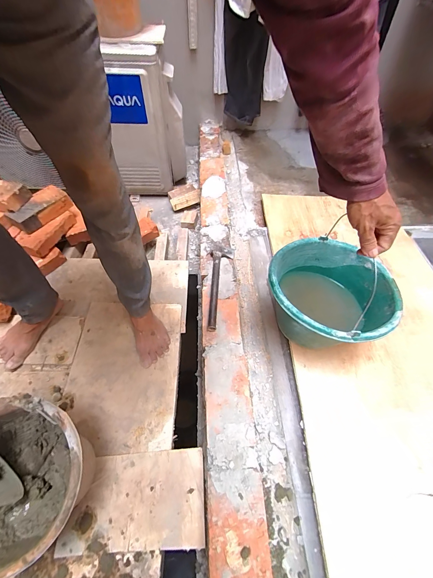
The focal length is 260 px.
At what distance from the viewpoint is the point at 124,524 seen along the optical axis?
53.7cm

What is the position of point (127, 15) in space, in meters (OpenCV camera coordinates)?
(-0.268, -0.821, 0.780)

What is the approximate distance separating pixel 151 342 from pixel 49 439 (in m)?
0.309

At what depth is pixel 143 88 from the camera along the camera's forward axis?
0.856 meters

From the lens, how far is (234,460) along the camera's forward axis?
496 millimetres

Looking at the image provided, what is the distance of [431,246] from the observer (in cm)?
93.8

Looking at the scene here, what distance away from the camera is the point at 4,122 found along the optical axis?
0.941 metres

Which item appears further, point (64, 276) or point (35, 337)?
point (64, 276)

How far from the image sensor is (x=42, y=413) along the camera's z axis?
49.0cm

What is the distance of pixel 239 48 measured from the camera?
1.059 m

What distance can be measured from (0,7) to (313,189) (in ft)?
3.443

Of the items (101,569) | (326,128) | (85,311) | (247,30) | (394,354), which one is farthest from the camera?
(247,30)

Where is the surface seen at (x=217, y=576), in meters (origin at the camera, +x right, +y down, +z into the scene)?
(0.001, 0.454, 0.410)

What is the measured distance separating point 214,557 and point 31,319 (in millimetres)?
687

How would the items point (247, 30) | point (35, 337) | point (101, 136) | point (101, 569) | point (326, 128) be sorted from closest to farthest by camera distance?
point (326, 128), point (101, 136), point (101, 569), point (35, 337), point (247, 30)

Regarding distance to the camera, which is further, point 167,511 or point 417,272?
point 417,272

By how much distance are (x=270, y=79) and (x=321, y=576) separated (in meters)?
1.575

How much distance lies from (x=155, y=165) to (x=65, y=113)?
2.511 feet

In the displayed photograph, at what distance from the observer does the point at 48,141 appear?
1.366 ft

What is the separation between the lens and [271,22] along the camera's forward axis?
0.846 ft

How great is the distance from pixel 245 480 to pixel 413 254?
0.861 metres

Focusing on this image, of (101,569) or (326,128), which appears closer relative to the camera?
(326,128)

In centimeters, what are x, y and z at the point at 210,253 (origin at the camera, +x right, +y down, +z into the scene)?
(-1.8, -10.8, 79.2)
